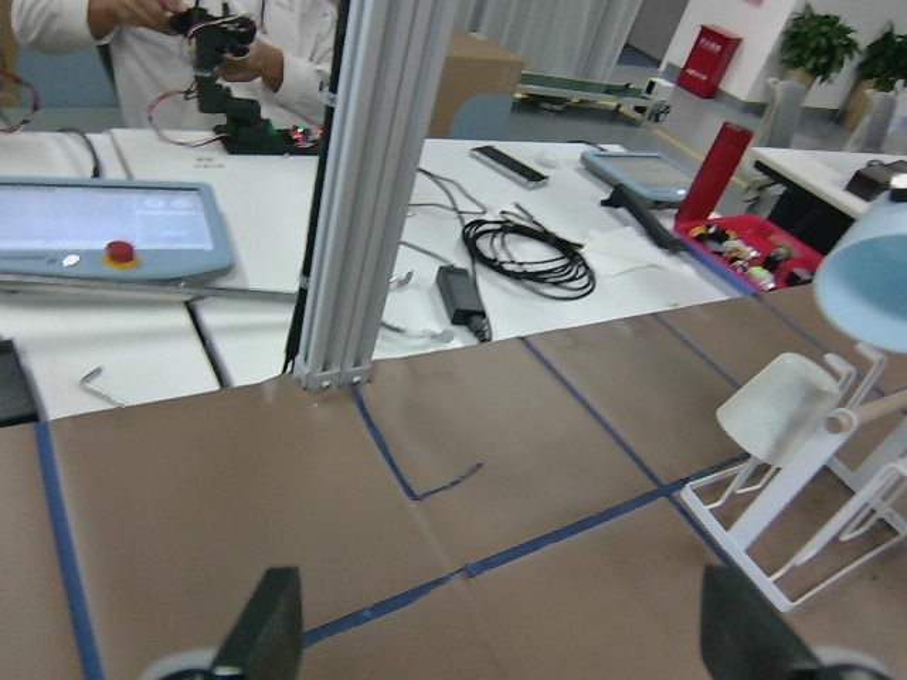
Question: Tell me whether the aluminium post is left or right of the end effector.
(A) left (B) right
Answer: A

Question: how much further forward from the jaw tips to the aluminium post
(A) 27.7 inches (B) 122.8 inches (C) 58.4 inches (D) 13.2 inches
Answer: D

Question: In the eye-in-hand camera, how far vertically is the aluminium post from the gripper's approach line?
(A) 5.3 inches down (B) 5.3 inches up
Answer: B

